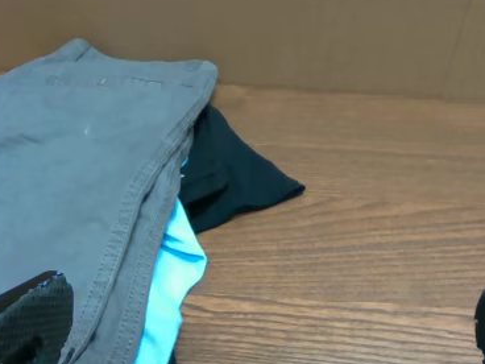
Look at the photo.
Input: How far apart sideways are the gripper tips and the cloth seen at (17, 183), and in what direction?
Output: Just about 20.1 cm left.
Input: Measured only along the gripper's pointing direction, how far away from the fingertips is the cloth seen at (17, 183)?
Output: Around 21.0 cm to go.
